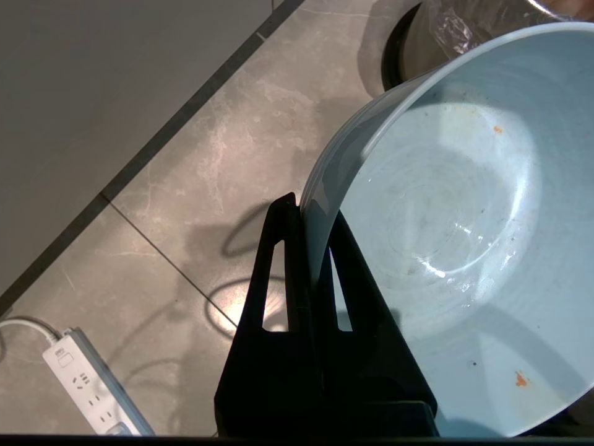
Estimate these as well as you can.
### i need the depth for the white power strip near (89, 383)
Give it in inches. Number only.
23.0

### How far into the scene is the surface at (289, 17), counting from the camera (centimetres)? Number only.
65.5

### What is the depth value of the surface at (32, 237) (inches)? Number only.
18.0

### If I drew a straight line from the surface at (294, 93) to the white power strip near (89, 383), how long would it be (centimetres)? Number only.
54.9

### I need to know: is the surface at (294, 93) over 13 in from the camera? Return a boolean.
True

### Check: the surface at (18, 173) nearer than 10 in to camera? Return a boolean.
False

